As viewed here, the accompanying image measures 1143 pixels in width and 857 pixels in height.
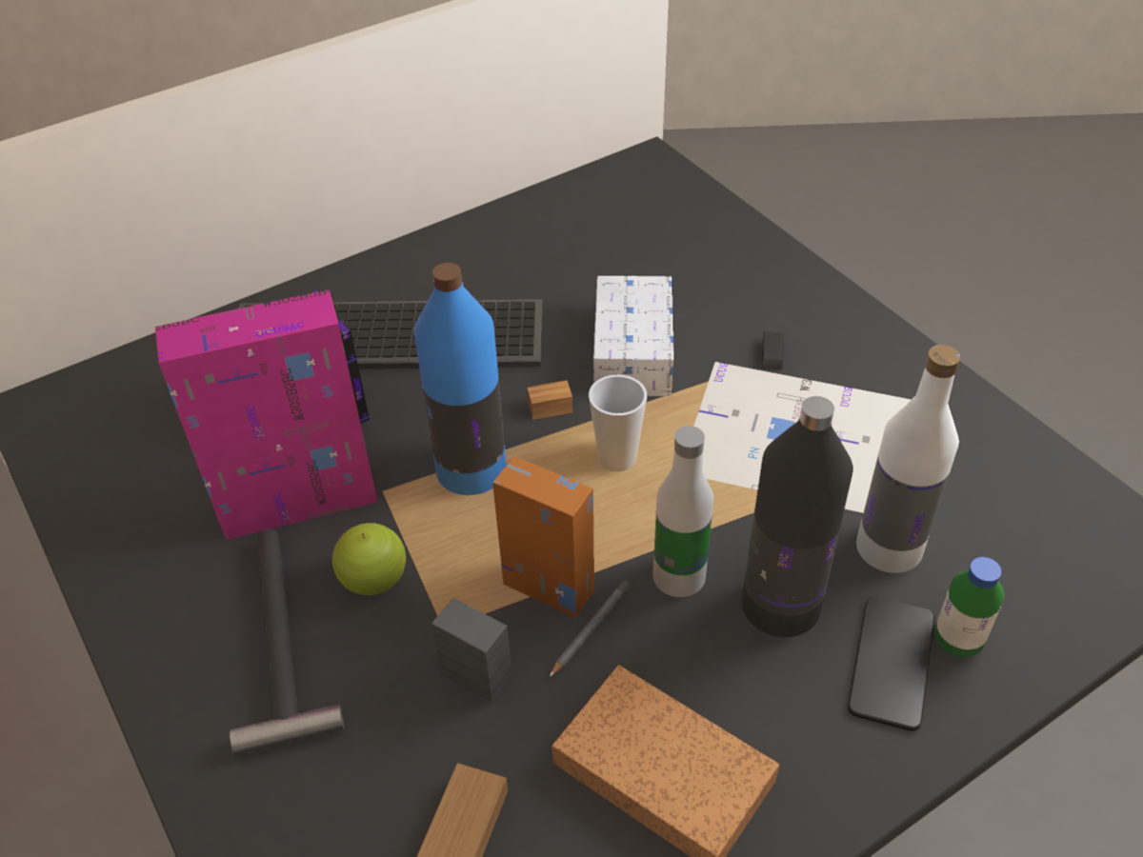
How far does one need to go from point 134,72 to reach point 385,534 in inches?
108.95

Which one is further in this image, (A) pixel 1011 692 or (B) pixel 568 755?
(A) pixel 1011 692

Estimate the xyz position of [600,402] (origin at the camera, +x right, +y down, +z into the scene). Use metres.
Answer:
(0.035, -0.032, 1.402)

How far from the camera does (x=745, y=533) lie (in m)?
1.36

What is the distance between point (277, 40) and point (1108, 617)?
2963 mm

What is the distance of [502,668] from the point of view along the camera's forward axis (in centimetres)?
119.4

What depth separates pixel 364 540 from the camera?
1265mm

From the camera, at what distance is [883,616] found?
126.1cm

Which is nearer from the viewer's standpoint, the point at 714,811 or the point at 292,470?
the point at 714,811

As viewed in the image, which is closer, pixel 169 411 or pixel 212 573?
pixel 212 573

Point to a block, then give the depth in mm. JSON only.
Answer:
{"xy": [550, 400], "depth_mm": 1477}

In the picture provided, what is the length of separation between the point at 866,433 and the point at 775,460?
1.334ft

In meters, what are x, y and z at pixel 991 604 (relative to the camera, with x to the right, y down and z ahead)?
(0.427, 0.179, 1.171)

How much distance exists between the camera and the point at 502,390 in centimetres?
153.3

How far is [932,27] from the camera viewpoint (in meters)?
3.48

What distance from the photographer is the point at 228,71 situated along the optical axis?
58.11 inches

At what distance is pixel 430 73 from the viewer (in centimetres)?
162.9

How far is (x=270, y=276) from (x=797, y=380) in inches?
30.49
